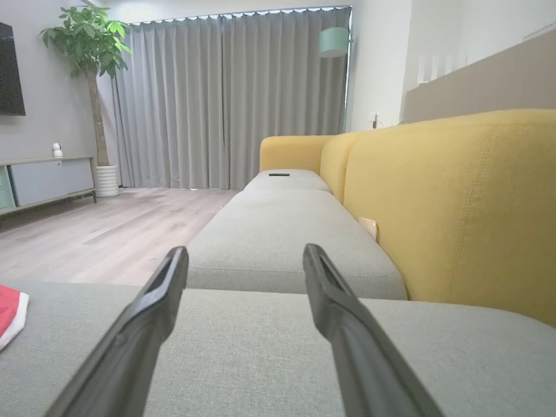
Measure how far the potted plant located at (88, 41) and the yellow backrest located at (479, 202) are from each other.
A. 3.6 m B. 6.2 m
A.
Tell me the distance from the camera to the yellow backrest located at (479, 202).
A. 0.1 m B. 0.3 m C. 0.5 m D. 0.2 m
C.
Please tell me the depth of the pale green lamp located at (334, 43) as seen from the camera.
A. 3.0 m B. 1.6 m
A.
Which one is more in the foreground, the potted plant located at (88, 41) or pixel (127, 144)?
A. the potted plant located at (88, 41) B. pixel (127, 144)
A.
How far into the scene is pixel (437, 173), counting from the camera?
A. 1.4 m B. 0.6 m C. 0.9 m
B.
